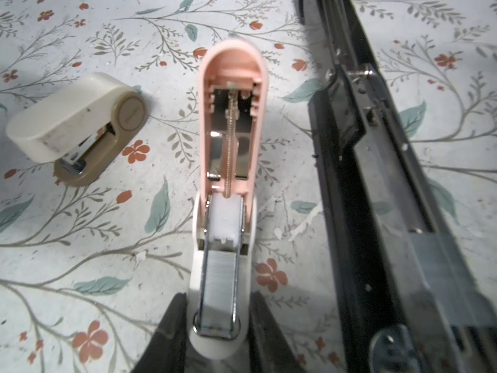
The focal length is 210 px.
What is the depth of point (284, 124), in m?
0.136
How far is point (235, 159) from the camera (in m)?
0.078
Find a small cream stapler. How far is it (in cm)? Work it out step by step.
Location: (79, 126)
Endpoints: (41, 162), (116, 79)
Apparent size = sqrt((116 - 41)^2 + (162 - 79)^2) = 112 px
Actual size: about 5.7 cm
Depth = focal length * actual size / apparent size = 210 * 5.7 / 112 = 10.7 cm
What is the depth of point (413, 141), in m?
0.124
